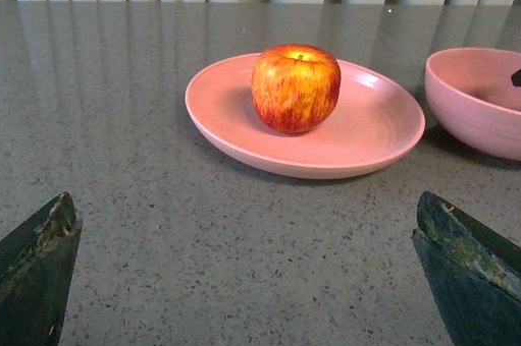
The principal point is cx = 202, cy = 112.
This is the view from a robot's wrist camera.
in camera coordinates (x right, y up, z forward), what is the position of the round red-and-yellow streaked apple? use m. (0.068, 0.026, 0.293)
